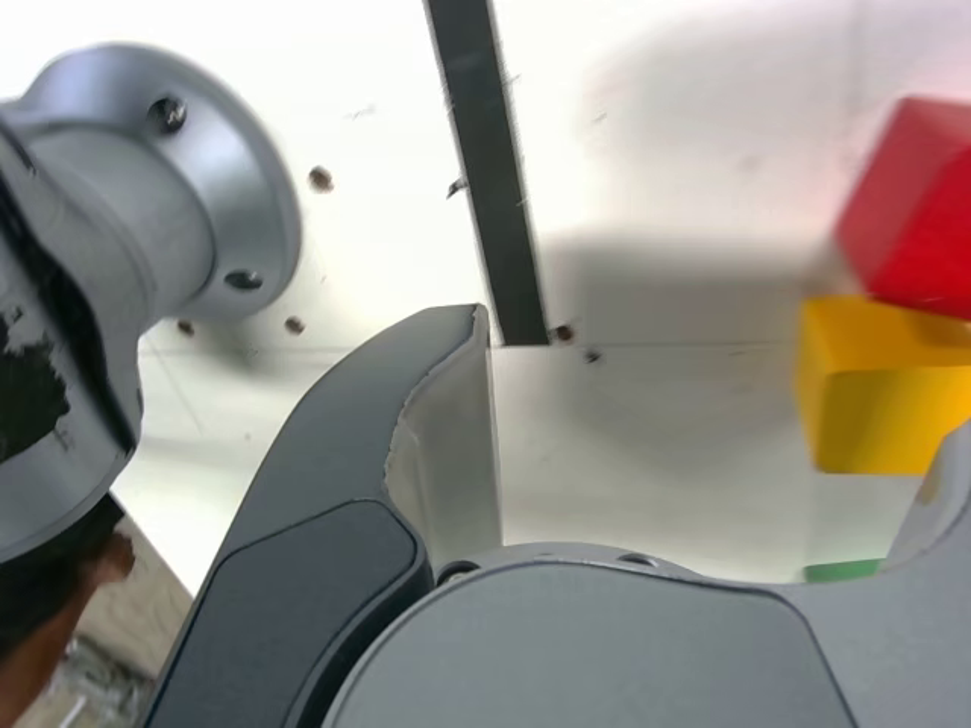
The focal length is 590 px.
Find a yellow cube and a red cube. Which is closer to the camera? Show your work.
Yellow cube: pixel (885, 381), depth: about 15.8 cm
Red cube: pixel (914, 210), depth: about 13.5 cm
Comparison: 13.5 < 15.8
Closer: red cube
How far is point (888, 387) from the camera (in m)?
0.159
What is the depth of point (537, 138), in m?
0.182
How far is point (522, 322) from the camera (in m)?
0.223
